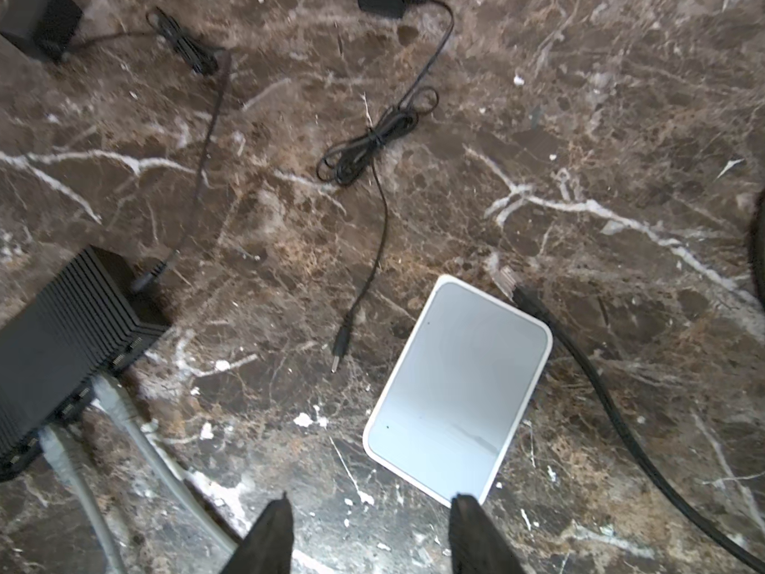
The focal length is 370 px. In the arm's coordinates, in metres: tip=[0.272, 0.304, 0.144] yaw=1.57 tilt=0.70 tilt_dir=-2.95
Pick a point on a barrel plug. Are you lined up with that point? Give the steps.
Barrel plug: pixel (340, 344)
Going straight down, the gripper lands at: (400, 451)
Error right in the picture ≈ -0.038 m
Error up in the picture ≈ 0.056 m
Picture right, in the arm's axes = (cos(yaw), sin(yaw)) = (cos(1.57), sin(1.57)) = (0.001, 1.000)
Picture up, in the arm's axes = (-sin(yaw), cos(yaw)) = (-1.000, 0.001)
Move = error right * picture right + error up * picture up = -0.038 * (0.001, 1.000) + 0.056 * (-1.000, 0.001) = (-0.056, -0.038) m
Goal = tip + move = (0.272, 0.304) + (-0.056, -0.038) = (0.216, 0.266) m
Distance to move = sqrt((-0.056)^2 + (-0.038)^2) = 0.068 m
Lined up (within 0.02 m)? 0.068 >= 0.02, so no
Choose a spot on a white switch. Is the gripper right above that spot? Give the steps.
White switch: pixel (459, 379)
Going straight down, the gripper lands at: (400, 451)
Error right in the picture ≈ 0.032 m
Error up in the picture ≈ 0.035 m
Picture right, in the arm's axes = (cos(yaw), sin(yaw)) = (cos(1.57), sin(1.57)) = (0.001, 1.000)
Picture up, in the arm's axes = (-sin(yaw), cos(yaw)) = (-1.000, 0.001)
Move = error right * picture right + error up * picture up = 0.032 * (0.001, 1.000) + 0.035 * (-1.000, 0.001) = (-0.035, 0.032) m
Goal = tip + move = (0.272, 0.304) + (-0.035, 0.032) = (0.237, 0.336) m
Distance to move = sqrt((-0.035)^2 + 0.032^2) = 0.047 m
Lined up (within 0.02 m)? 0.047 >= 0.02, so no
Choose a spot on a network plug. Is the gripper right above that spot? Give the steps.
Network plug: pixel (509, 280)
Going straight down, the gripper lands at: (400, 451)
Error right in the picture ≈ 0.067 m
Error up in the picture ≈ 0.091 m
Picture right, in the arm's axes = (cos(yaw), sin(yaw)) = (cos(1.57), sin(1.57)) = (0.001, 1.000)
Picture up, in the arm's axes = (-sin(yaw), cos(yaw)) = (-1.000, 0.001)
Move = error right * picture right + error up * picture up = 0.067 * (0.001, 1.000) + 0.091 * (-1.000, 0.001) = (-0.091, 0.067) m
Goal = tip + move = (0.272, 0.304) + (-0.091, 0.067) = (0.181, 0.371) m
Distance to move = sqrt((-0.091)^2 + 0.067^2) = 0.113 m
Lined up (within 0.02 m)? 0.113 >= 0.02, so no
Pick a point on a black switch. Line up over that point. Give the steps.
Black switch: pixel (36, 361)
Going straight down, the gripper lands at: (400, 451)
Error right in the picture ≈ -0.223 m
Error up in the picture ≈ 0.048 m
Picture right, in the arm's axes = (cos(yaw), sin(yaw)) = (cos(1.57), sin(1.57)) = (0.001, 1.000)
Picture up, in the arm's axes = (-sin(yaw), cos(yaw)) = (-1.000, 0.001)
Move = error right * picture right + error up * picture up = -0.223 * (0.001, 1.000) + 0.048 * (-1.000, 0.001) = (-0.048, -0.223) m
Goal = tip + move = (0.272, 0.304) + (-0.048, -0.223) = (0.224, 0.081) m
Distance to move = sqrt((-0.048)^2 + (-0.223)^2) = 0.228 m
Lined up before moving (within 0.02 m)? 0.228 >= 0.02, so no
